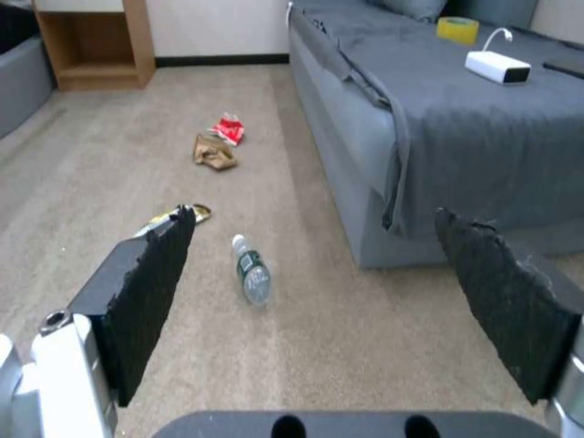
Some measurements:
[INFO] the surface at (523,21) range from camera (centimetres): 105
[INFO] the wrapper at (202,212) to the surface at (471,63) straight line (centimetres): 75
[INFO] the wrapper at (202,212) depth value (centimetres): 84
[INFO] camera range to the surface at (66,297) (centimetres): 64
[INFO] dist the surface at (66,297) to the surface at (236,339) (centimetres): 39
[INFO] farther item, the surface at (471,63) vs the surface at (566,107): surface at (471,63)
